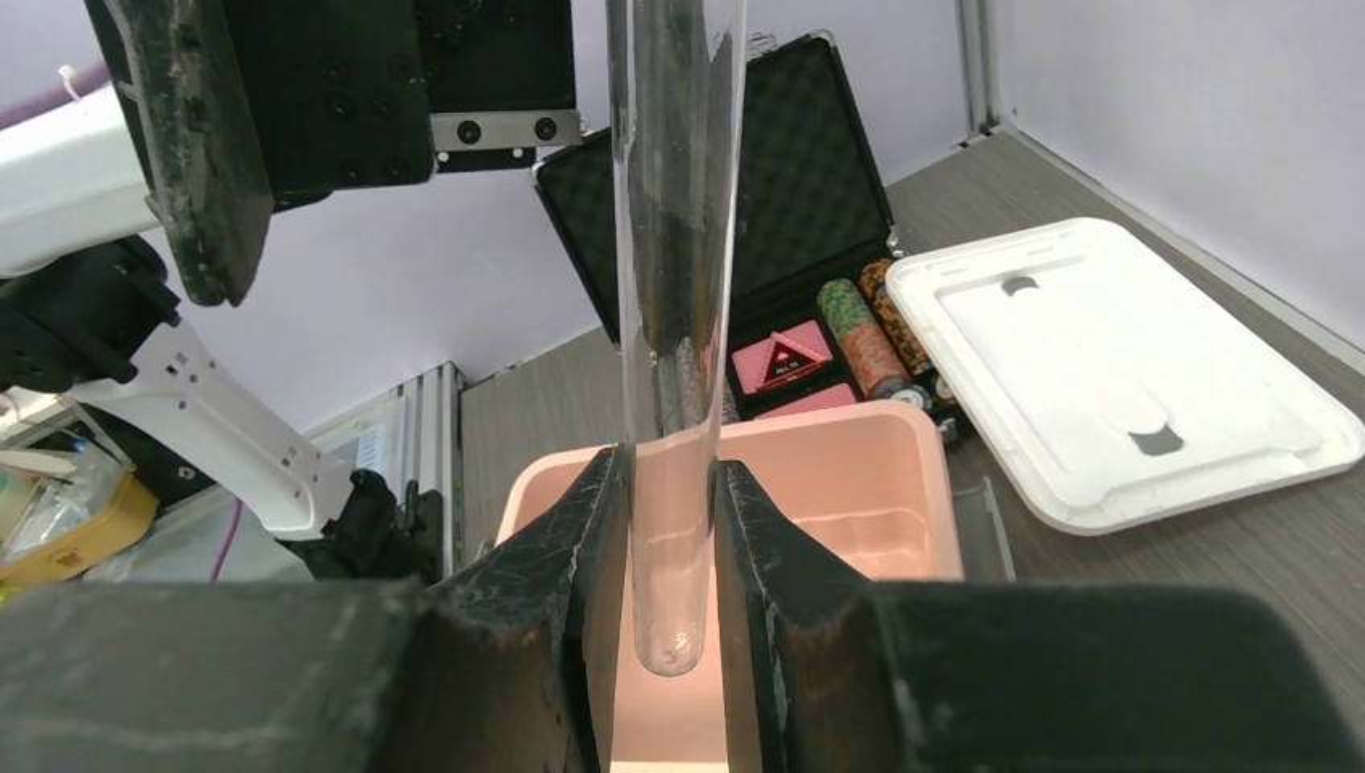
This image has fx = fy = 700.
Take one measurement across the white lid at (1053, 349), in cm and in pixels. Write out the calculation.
Real span ≈ 29.6 cm
Endpoints: (935, 253), (1235, 496)
Apparent span = √((1235 - 935)² + (496 - 253)²) = 386 px
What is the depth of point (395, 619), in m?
0.039
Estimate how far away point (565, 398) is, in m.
0.771
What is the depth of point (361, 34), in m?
0.156
